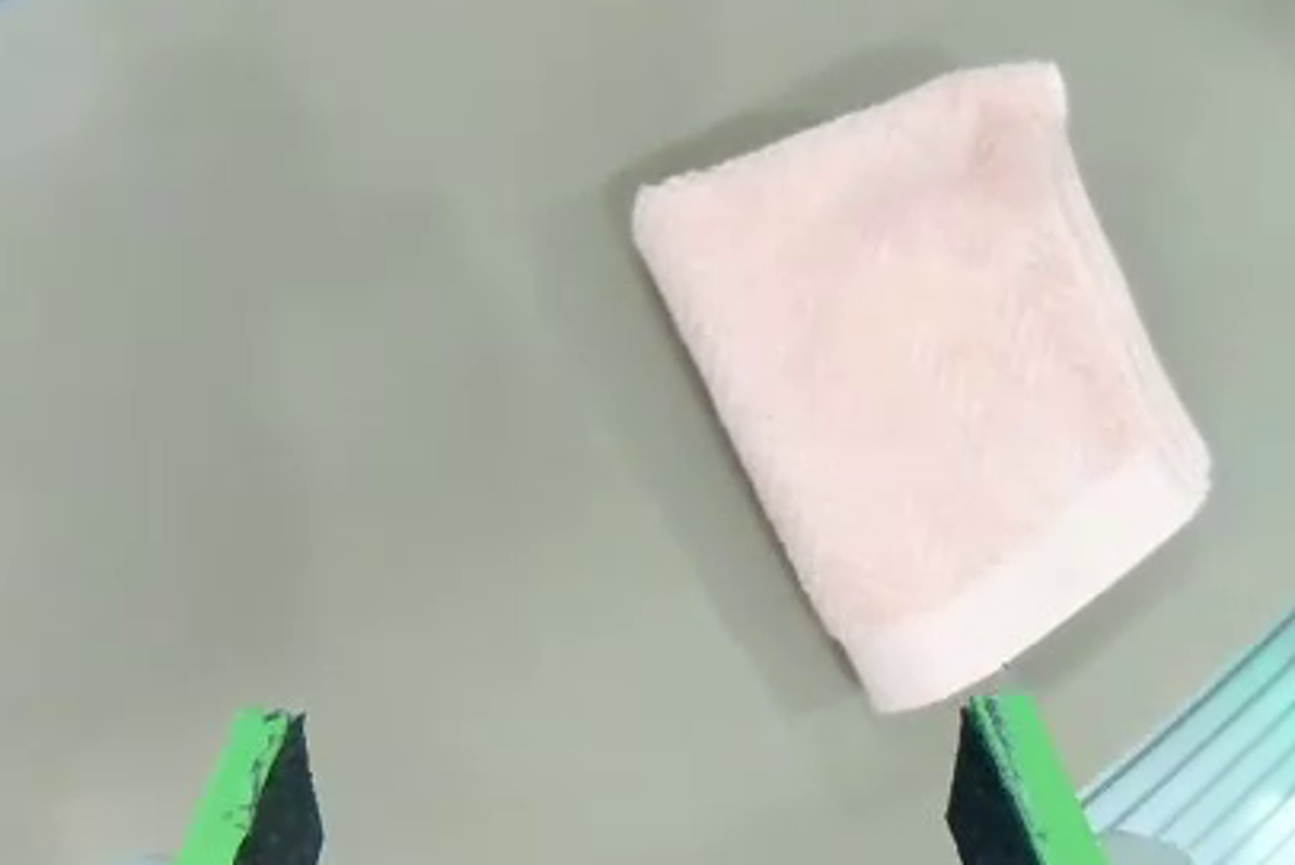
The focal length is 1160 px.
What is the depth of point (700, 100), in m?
0.537
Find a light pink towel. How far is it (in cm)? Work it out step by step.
Position in the image: (891, 285)
Endpoints: (833, 122), (1036, 639)
Size in the image = sqrt((1036 - 833)^2 + (639 - 122)^2) = 555 px
True size ≈ 23.9 cm
Distance = focal length * true size / size in the image = 1160 * 23.9 / 555 = 50.0 cm
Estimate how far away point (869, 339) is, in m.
0.479
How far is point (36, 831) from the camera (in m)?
0.427
